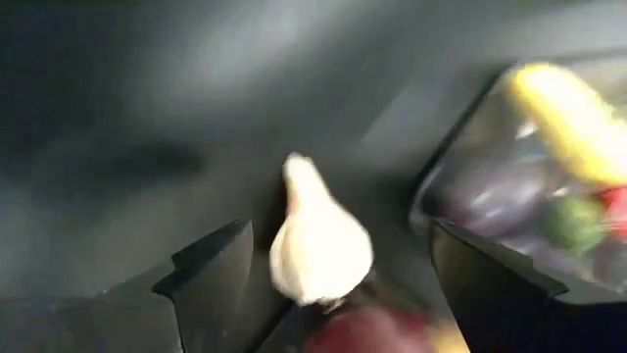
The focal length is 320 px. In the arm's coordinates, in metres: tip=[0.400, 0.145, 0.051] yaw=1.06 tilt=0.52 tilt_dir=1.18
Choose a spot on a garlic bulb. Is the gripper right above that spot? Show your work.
Garlic bulb: at (320, 250)
Spot straight below the gripper: (290, 196)
Error right in the picture ≈ 0.008 m
Error up in the picture ≈ -0.022 m
Picture right, in the arm's axes = (cos(yaw), sin(yaw)) = (cos(1.06), sin(1.06)) = (0.489, 0.872)
Picture up, in the arm's axes = (-sin(yaw), cos(yaw)) = (-0.872, 0.489)
Move = error right · picture right + error up · picture up = 0.008 · (0.489, 0.872) + (-0.022) · (-0.872, 0.489) = (0.023, -0.004) m
New position = tip + move = (0.400, 0.145) + (0.023, -0.004) = (0.423, 0.141) m
Length of the move = √(0.023² + (-0.004)²) = 0.023 m
Lined up (within 0.02 m)? 0.023 ≥ 0.02, so no
